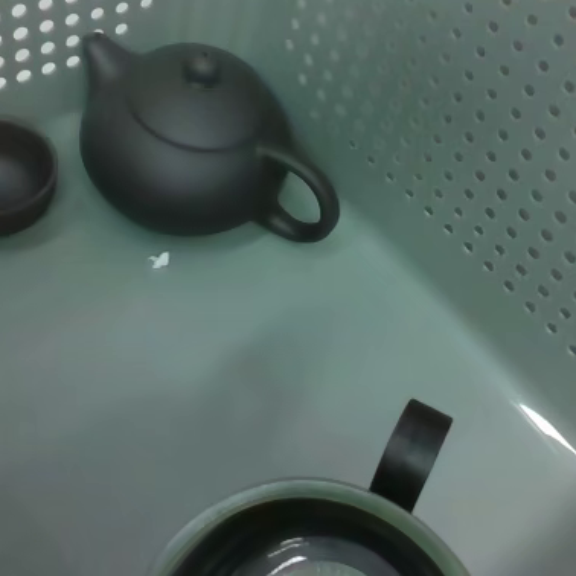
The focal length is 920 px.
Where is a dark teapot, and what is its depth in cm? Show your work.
Position in the image: (186, 142)
Edge pixels: (80, 130), (293, 143)
Size in pixels = √((293 − 80)² + (143 − 130)²) = 213 px
True size ≈ 8.0 cm
Distance = focal length × true size ÷ size in pixels = 920 × 8.0 ÷ 213 = 34.6 cm
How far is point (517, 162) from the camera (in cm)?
29.9
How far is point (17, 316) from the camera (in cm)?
32.4
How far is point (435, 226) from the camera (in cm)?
34.1
